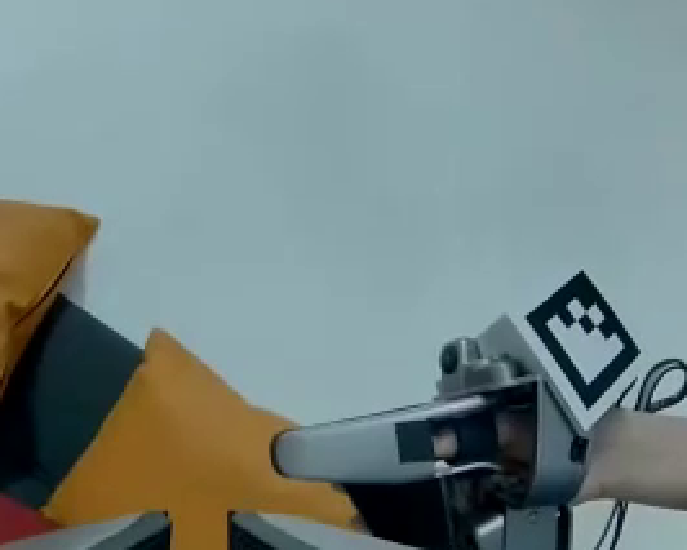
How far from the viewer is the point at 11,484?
427mm

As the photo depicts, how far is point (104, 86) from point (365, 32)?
1.813ft

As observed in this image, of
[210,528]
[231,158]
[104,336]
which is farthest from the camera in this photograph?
[231,158]

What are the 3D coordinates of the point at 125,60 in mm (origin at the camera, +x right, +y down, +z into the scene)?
(-436, -488, 712)

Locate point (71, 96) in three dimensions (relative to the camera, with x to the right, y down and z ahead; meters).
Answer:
(-0.571, -0.426, 0.696)

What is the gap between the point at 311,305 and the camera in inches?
27.69

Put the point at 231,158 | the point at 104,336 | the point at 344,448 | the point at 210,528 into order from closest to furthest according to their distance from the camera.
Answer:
1. the point at 344,448
2. the point at 210,528
3. the point at 104,336
4. the point at 231,158

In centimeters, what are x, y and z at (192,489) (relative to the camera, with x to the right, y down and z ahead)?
(-18.4, 28.4, 43.8)

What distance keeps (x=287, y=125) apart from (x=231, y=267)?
0.947ft

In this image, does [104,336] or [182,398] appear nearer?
[182,398]

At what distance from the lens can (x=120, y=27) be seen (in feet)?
2.356

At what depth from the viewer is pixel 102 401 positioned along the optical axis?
558mm

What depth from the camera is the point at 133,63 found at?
2.338ft

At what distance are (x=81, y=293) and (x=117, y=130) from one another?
0.354 meters

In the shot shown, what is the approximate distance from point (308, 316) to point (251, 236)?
179 mm

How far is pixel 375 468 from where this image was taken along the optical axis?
0.570 ft

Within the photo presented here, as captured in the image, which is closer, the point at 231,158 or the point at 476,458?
the point at 476,458

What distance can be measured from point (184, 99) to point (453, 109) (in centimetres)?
51.3

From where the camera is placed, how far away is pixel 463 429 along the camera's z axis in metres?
0.196

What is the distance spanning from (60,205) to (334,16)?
687 mm

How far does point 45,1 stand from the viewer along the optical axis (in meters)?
0.712

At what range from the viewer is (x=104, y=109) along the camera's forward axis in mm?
699
